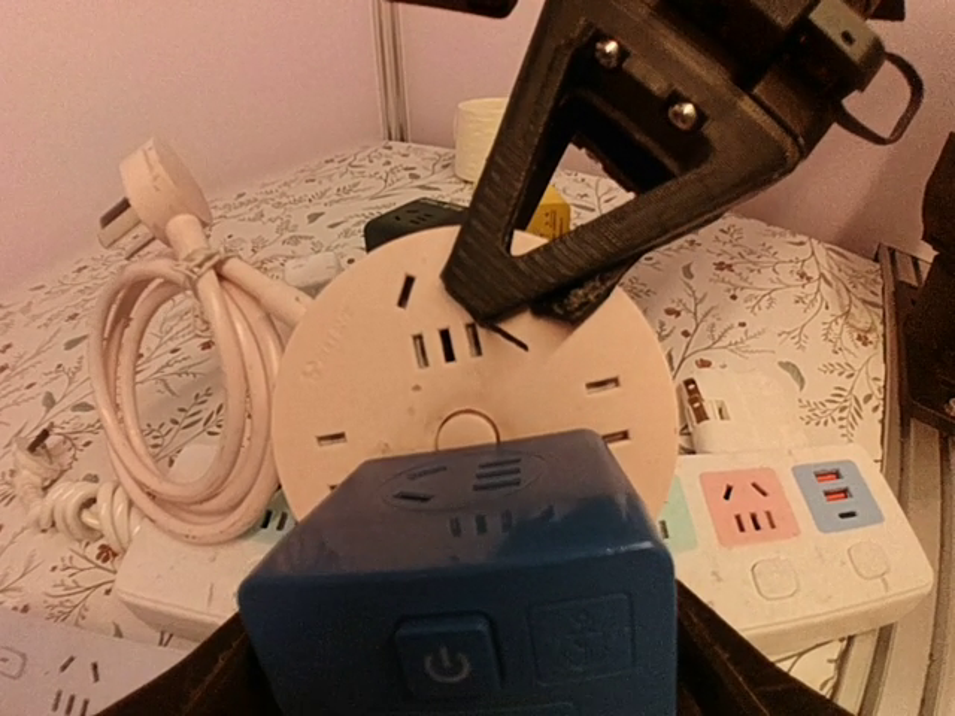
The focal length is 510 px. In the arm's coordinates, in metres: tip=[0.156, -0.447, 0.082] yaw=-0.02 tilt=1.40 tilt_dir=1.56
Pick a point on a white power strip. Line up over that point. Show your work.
White power strip: pixel (794, 540)
Spot straight below the gripper: (474, 608)
Error right in the picture ≈ 0.110 m
Error up in the picture ≈ 0.034 m
Picture right, in the arm's axes = (cos(yaw), sin(yaw)) = (cos(-0.02), sin(-0.02)) = (1.000, -0.020)
Picture up, in the arm's axes = (-sin(yaw), cos(yaw)) = (0.020, 1.000)
Move = error right × picture right + error up × picture up = 0.110 × (1.000, -0.020) + 0.034 × (0.020, 1.000) = (0.111, 0.032) m
Goal = tip + move = (0.156, -0.447) + (0.111, 0.032) = (0.267, -0.415) m
Length of the move = √(0.111² + 0.032²) = 0.116 m
Lined up before the move (within 0.02 m)? 0.116 ≥ 0.02, so no
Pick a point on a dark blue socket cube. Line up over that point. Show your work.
Dark blue socket cube: pixel (488, 581)
Spot straight below the gripper: (474, 608)
Error right in the picture ≈ 0.002 m
Error up in the picture ≈ -0.017 m (measured in the arm's xy plane; from this camera angle, the point appears above the landing spot)
Picture right, in the arm's axes = (cos(yaw), sin(yaw)) = (cos(-0.02), sin(-0.02)) = (1.000, -0.020)
Picture up, in the arm's axes = (-sin(yaw), cos(yaw)) = (0.020, 1.000)
Move = error right × picture right + error up × picture up = 0.002 × (1.000, -0.020) + (-0.017) × (0.020, 1.000) = (0.002, -0.017) m
Goal = tip + move = (0.156, -0.447) + (0.002, -0.017) = (0.158, -0.464) m
Length of the move = √(0.002² + (-0.017)²) = 0.017 m
Lined up before the move (within 0.02 m)? 0.017 < 0.02, so yes
